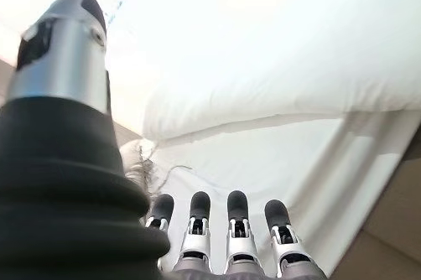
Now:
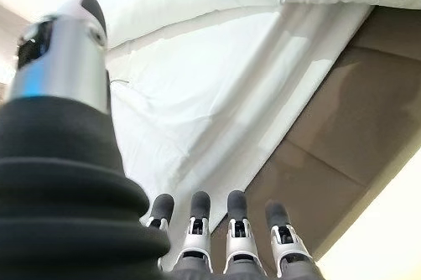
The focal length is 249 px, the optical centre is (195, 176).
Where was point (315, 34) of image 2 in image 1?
[379, 134]
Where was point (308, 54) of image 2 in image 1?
[374, 150]
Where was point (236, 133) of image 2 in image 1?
[308, 223]
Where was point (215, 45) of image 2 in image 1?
[279, 143]
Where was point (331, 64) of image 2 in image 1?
[400, 158]
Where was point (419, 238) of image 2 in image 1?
out of view
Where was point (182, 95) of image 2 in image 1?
[250, 186]
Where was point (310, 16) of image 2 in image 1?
[372, 119]
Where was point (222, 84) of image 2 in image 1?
[292, 178]
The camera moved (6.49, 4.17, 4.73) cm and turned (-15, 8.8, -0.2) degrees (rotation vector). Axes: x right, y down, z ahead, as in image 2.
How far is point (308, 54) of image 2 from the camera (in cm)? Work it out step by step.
Same point in image 1: (374, 150)
Lens distortion: small
With the camera's turn undone = (374, 150) rotated by (15, -8.8, 0.2) degrees = (330, 87)
Parallax in y = 87 - 54 = 33 px
Pixels from centre = 87 - 176 = -89 px
Depth = (focal length * move down - pixels from centre * move ahead) / parallax = (249 * 4.17 - (-89) * 4.73) / 33 = (1038.33 - (-420.97)) / 33 = 1459.3 / 33 = 44.2 cm
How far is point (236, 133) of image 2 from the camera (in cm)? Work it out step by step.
Same point in image 1: (308, 223)
Lens distortion: small
With the camera's turn undone = (308, 223) rotated by (15, -8.8, 0.2) degrees = (263, 157)
Parallax in x = 263 - 236 = 27 px
Pixels from centre = 263 - 195 = 68 px
Depth = (focal length * move right - pixels from centre * move ahead) / parallax = (249 * 6.49 - 68 * 4.73) / 27 = (1616.01 - 321.64) / 27 = 1294.37 / 27 = 47.9 cm
